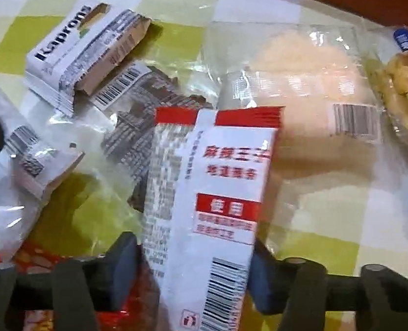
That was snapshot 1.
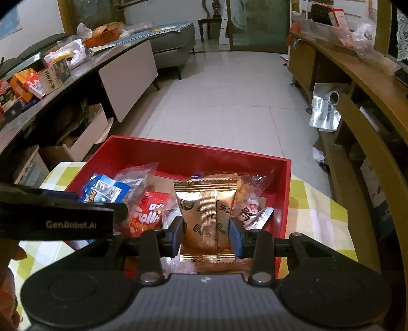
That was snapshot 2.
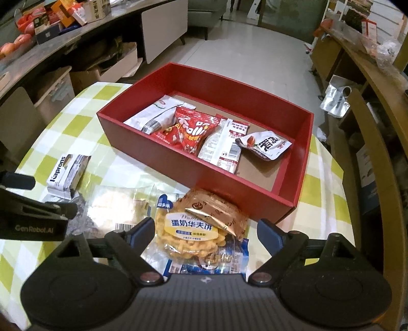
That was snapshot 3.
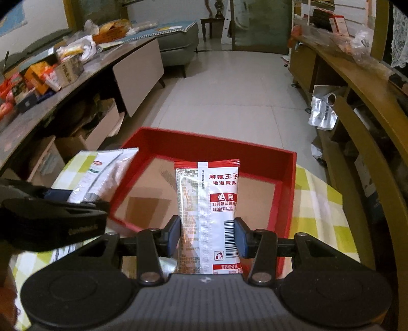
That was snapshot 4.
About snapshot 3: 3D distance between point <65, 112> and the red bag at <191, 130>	316 mm
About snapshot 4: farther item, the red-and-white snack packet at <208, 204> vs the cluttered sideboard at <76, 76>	The cluttered sideboard
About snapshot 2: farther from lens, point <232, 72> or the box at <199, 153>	Point <232, 72>
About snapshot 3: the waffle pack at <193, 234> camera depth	181 mm
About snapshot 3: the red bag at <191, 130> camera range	282 mm
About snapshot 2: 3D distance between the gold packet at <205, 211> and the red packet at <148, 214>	127 mm
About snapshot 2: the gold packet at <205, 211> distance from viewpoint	137 mm
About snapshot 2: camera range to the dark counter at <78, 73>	520 mm
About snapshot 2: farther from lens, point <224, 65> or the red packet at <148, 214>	Point <224, 65>
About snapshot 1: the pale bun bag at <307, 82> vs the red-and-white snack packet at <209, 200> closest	The red-and-white snack packet
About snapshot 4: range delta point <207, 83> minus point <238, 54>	-542 mm
